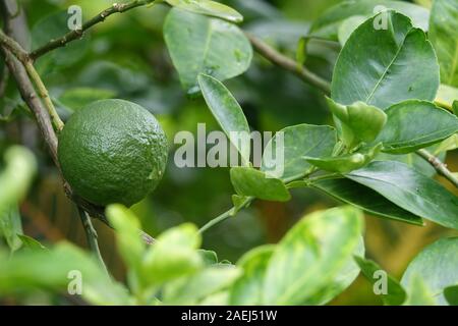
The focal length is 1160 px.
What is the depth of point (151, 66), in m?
1.131
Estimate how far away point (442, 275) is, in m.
0.582
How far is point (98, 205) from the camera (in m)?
0.610
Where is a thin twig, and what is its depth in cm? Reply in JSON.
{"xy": [288, 64], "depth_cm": 83.9}
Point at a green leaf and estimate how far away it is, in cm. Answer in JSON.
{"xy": [364, 199], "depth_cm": 60.2}
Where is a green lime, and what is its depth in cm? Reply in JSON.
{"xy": [112, 152], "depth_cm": 60.0}
